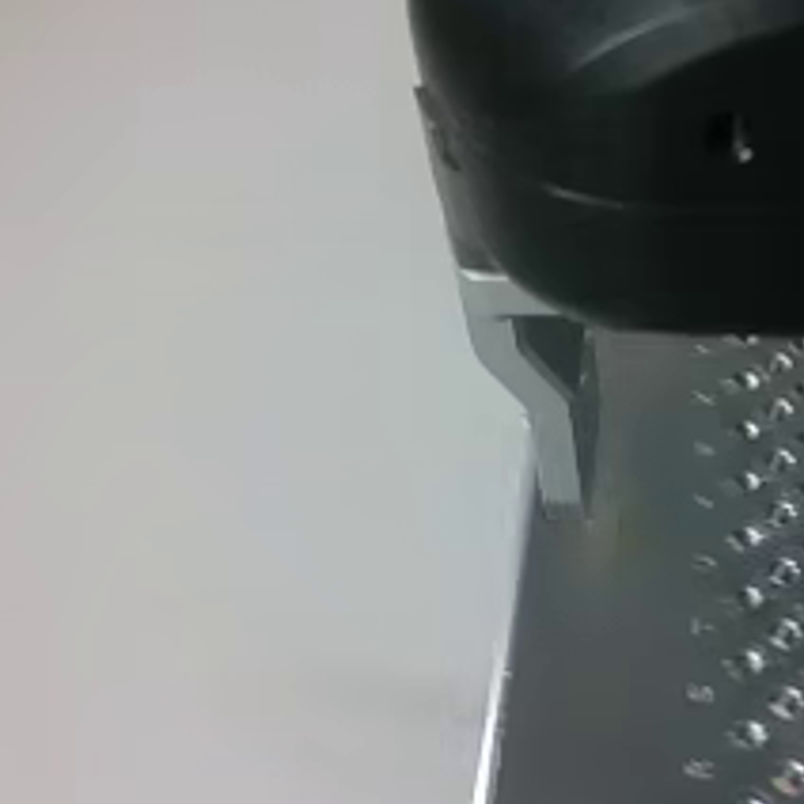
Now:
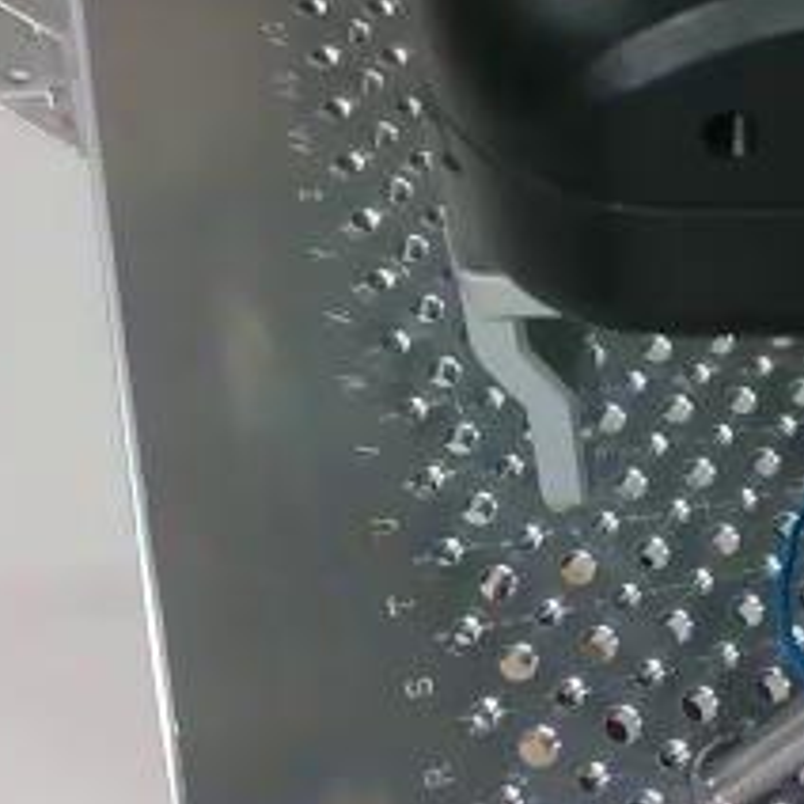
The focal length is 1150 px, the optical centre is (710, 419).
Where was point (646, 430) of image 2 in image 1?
out of view
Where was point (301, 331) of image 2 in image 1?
[684, 403]
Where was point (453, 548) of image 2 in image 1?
[760, 595]
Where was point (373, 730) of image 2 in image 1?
[661, 714]
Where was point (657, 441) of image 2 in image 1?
out of view
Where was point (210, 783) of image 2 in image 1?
[529, 710]
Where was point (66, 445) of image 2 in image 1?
[491, 453]
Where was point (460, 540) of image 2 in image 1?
[768, 591]
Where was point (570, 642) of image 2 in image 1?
out of view
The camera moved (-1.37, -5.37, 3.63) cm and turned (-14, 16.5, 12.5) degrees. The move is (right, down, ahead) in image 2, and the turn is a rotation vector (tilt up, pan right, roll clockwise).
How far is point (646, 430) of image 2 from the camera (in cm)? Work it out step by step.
Match in image 1: out of view, so can't triangulate
Depth by eye ~ 31.1 cm
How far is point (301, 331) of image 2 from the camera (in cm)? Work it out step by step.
Match in image 1: (684, 403)
Lens distortion: small
Without the rotation = (684, 403) rotated by (14, -16.5, -12.5) degrees = (299, 152)
Parallax in y = 152 - 331 = -179 px
Pixels from centre = 152 - 419 = -267 px
Depth = (focal length * move down - pixels from centre * move ahead) / parallax = (1150 * (-5.37) - (-267) * 3.63) / (-179) = (-6175.5 - (-969.21)) / (-179) = -5206.29 / (-179) = 29.1 cm
